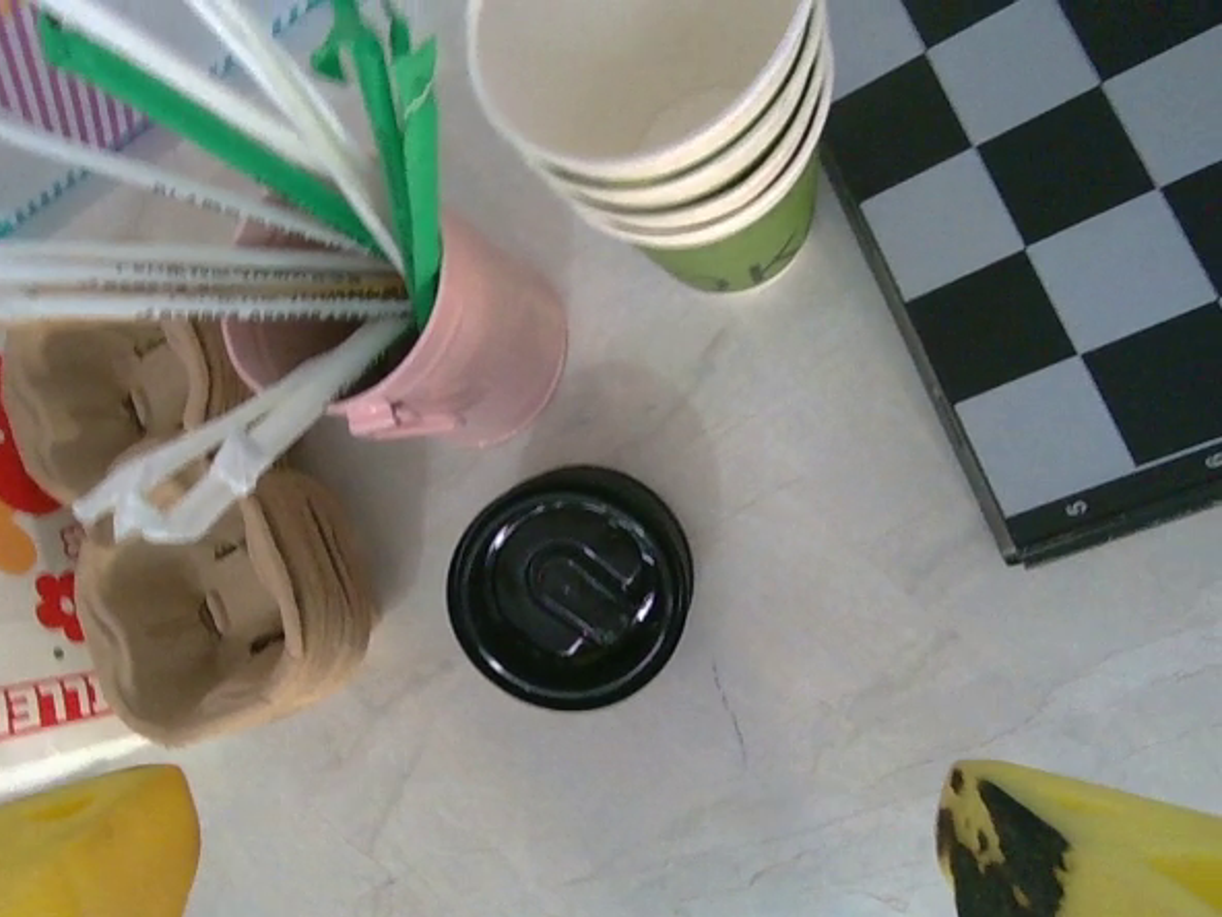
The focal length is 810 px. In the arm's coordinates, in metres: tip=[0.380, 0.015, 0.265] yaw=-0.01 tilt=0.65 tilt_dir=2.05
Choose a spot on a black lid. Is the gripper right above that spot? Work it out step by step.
Black lid: at (572, 573)
Going straight down, the gripper lands at: (776, 646)
Gap right in the picture ≈ -0.073 m
Gap up in the picture ≈ 0.030 m
Picture right, in the arm's axes = (cos(yaw), sin(yaw)) = (cos(-0.01), sin(-0.01)) = (1.000, -0.010)
Picture up, in the arm's axes = (-sin(yaw), cos(yaw)) = (0.010, 1.000)
Move = gap right × picture right + gap up × picture up = -0.073 × (1.000, -0.010) + 0.030 × (0.010, 1.000) = (-0.073, 0.031) m
Target = tip + move = (0.380, 0.015) + (-0.073, 0.031) = (0.307, 0.046) m
Length of the move = √((-0.073)² + 0.031²) = 0.079 m
Lined up (within 0.02 m)? 0.079 ≥ 0.02, so no
